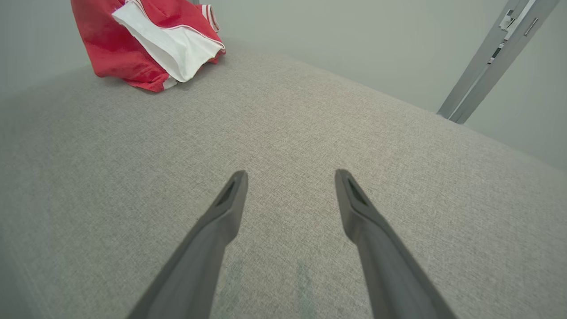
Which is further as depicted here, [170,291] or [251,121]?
[251,121]

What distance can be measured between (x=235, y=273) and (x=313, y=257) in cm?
6.0

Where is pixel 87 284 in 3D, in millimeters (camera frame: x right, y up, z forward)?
(-148, -95, 159)

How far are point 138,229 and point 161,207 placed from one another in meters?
0.024

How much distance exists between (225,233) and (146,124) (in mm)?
239

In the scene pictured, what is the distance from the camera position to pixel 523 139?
0.521 meters

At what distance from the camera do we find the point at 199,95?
0.304m

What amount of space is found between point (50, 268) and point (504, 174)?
0.469 metres

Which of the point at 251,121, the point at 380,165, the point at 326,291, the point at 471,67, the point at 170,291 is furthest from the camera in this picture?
the point at 471,67

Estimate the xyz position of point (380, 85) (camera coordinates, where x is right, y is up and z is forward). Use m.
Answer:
(0.290, 0.220, 0.653)

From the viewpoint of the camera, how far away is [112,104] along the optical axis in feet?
0.929

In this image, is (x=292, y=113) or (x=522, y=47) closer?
(x=292, y=113)

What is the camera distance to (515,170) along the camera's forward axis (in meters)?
0.266

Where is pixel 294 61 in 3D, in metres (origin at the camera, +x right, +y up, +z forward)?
(0.022, 0.198, 0.443)

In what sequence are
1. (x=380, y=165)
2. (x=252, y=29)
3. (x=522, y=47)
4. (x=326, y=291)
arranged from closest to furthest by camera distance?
(x=326, y=291), (x=380, y=165), (x=522, y=47), (x=252, y=29)

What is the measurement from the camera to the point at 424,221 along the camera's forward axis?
0.196 meters

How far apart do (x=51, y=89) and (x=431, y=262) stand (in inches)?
20.29

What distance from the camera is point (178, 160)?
0.225 meters

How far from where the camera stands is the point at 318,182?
21.7 cm

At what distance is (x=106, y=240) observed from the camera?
0.176 m

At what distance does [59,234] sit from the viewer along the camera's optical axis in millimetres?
180

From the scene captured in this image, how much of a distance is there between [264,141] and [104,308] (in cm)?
19.5

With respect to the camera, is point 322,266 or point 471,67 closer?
point 322,266
